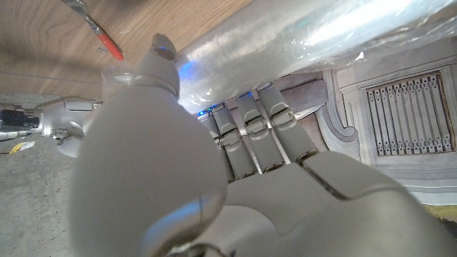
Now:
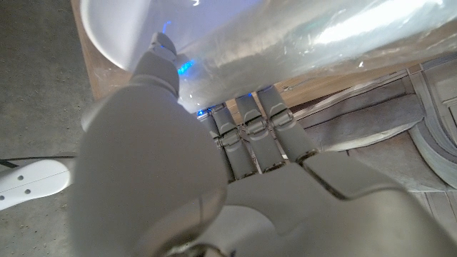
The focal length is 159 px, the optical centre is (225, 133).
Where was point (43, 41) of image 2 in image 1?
out of view
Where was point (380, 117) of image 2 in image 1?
[297, 99]
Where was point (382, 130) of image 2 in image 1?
[297, 111]
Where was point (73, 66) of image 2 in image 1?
out of view
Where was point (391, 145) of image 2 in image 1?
[302, 125]
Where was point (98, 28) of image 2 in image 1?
out of view
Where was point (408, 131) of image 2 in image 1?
[315, 113]
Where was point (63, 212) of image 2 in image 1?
out of view
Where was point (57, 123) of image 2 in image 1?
out of view
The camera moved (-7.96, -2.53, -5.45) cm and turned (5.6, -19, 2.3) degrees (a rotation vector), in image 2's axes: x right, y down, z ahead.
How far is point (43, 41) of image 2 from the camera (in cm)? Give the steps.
Same point in image 1: out of view, so can't triangulate
Depth ≈ 65.2 cm
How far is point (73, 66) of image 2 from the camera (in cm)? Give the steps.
Same point in image 1: out of view, so can't triangulate
Depth ≈ 69.0 cm
